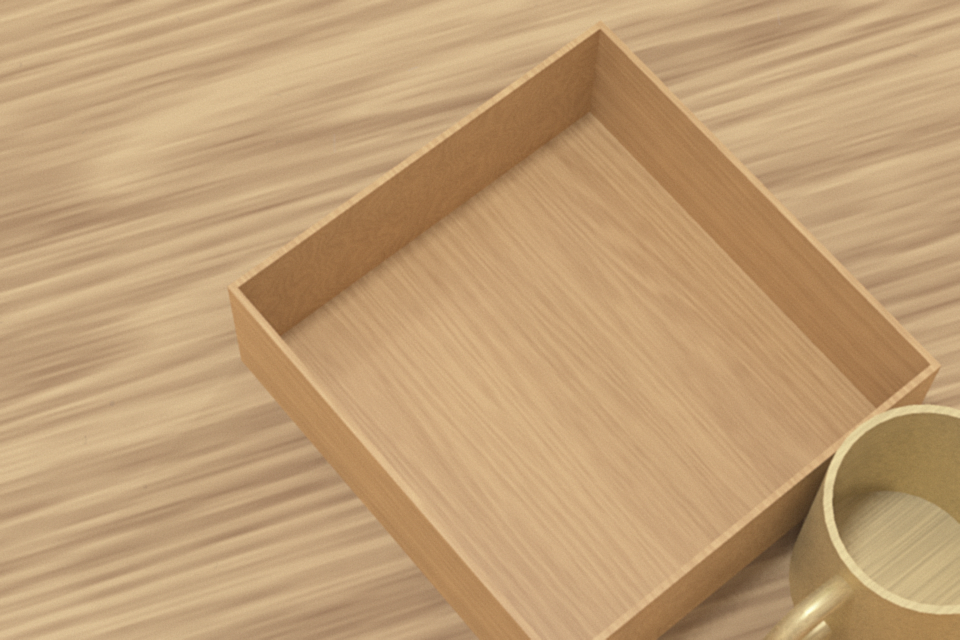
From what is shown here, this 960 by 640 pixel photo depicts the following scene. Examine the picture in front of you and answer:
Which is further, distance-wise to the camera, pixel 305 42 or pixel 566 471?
pixel 305 42

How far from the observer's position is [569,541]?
2.866ft

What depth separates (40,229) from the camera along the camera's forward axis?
0.928 m

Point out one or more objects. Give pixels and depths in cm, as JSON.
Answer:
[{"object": "bin", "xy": [574, 354], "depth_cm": 90.6}]

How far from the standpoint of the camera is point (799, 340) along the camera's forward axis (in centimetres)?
91.1

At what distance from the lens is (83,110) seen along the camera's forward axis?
3.122 ft

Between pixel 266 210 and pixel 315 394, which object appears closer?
pixel 315 394

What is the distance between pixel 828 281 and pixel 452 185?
156 mm

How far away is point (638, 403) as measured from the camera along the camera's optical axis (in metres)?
0.898

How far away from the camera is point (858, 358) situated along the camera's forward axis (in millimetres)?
884

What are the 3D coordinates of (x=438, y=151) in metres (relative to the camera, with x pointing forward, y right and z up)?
(0.875, -0.016, 0.065)

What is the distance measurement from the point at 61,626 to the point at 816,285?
31.6cm

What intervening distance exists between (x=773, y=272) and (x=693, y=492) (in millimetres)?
94

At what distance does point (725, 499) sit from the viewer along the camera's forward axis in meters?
0.882

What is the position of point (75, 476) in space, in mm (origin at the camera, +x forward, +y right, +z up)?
(884, -157, -61)

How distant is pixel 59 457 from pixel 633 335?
232 mm

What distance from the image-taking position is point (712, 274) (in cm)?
92.2

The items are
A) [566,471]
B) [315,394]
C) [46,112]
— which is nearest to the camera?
[315,394]
